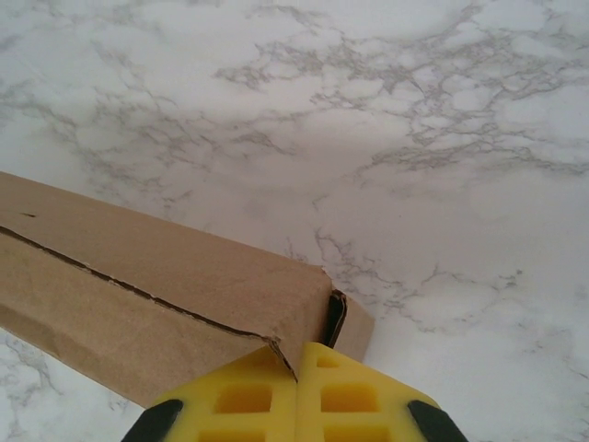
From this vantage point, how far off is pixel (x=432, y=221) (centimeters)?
Approx. 27.3 centimeters
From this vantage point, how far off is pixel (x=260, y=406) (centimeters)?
Approx. 7.2 centimeters
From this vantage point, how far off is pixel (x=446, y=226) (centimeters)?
Approx. 26.9 centimeters
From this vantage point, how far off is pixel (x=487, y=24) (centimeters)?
Approx. 32.7 centimeters
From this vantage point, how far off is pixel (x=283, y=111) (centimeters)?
Approx. 34.3 centimeters
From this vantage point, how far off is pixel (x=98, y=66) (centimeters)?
Approx. 43.3 centimeters
